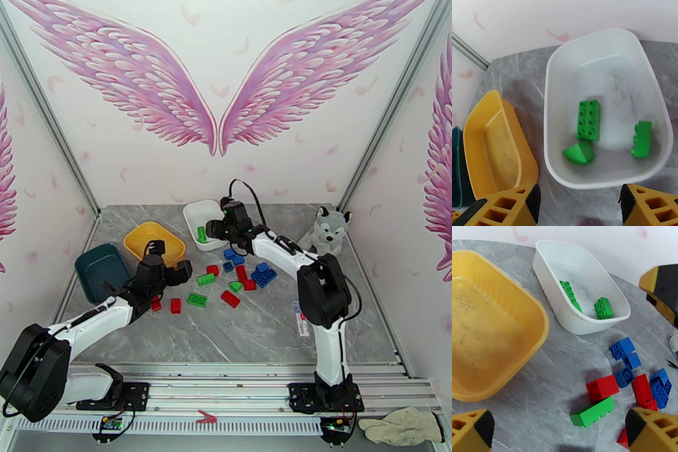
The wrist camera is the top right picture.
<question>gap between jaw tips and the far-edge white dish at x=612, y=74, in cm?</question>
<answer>23.3</answer>
